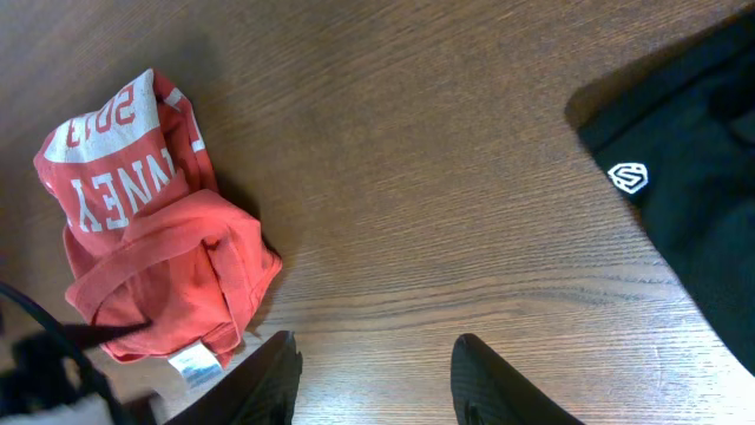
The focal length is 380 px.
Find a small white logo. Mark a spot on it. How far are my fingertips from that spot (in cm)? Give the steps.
Where the fingertips would meet: at (373, 352), depth ≈ 9.5 cm
Small white logo: at (628, 175), depth ≈ 18.8 cm
Ahead = object depth − fingertip depth = 18.8 − 9.5 = 9.3 cm
Right of the fingertips ≈ 12.6 cm
Down from the fingertips ≈ -5.3 cm
Total distance = √(ahead² + right² + down²) = √(9.3² + 12.6² + (-5.3)²) = 16.5 cm
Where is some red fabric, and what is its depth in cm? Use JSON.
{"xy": [174, 266], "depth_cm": 27.8}
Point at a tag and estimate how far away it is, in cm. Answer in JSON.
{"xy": [195, 364], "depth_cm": 31.6}
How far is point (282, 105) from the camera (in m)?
0.273
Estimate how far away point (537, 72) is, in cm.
20.6
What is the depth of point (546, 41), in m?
0.200
